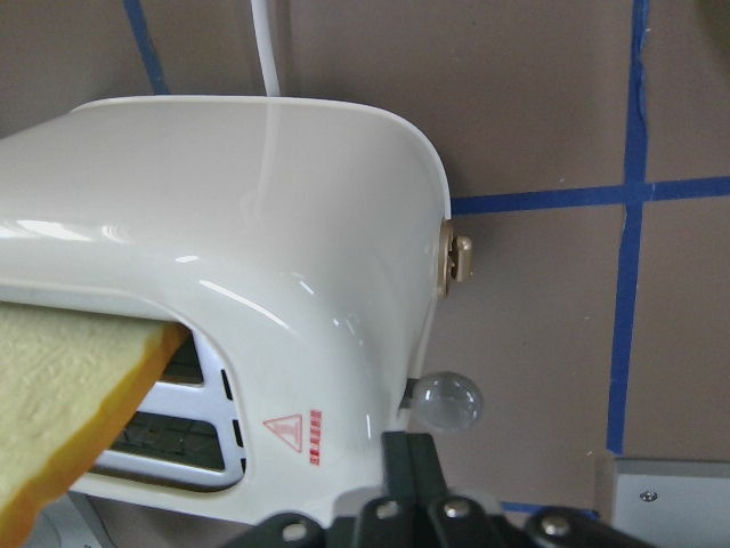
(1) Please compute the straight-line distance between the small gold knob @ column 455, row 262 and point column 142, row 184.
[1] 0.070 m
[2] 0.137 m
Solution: 2
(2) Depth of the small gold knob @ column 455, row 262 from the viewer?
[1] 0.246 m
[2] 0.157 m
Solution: 1
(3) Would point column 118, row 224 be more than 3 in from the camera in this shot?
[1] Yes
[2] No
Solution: 1
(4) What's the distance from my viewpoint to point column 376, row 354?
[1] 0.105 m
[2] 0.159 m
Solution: 2
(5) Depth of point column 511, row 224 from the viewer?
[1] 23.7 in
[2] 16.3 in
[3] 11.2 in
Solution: 3
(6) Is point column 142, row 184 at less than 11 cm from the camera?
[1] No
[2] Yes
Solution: 1
